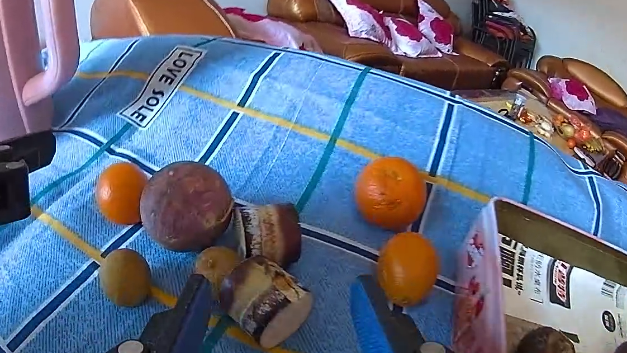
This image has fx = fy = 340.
**Question:** To pick up the large dark brown round fruit at column 185, row 200, how wide is it across in cm? Roughly is fine.
**Answer:** 5 cm.

**Question:** closer one? the pink tin box at column 480, row 339 / the large dark brown round fruit at column 185, row 200
**Answer:** The pink tin box.

**Question:** Taking depth into account, what's the distance between the large dark brown round fruit at column 185, row 200 and the pink tin box at column 480, row 339 in cm? Roughly is fine.
**Answer:** 15 cm.

